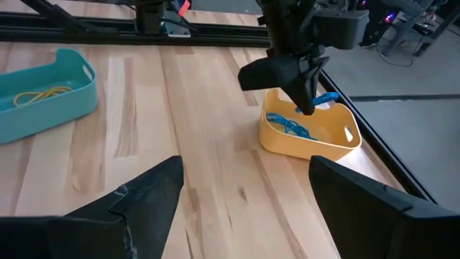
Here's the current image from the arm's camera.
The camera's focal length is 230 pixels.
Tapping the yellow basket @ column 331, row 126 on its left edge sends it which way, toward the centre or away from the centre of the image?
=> away from the centre
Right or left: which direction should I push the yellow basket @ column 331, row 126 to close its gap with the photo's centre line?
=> left
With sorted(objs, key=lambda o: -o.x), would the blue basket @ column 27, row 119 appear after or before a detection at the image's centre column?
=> after
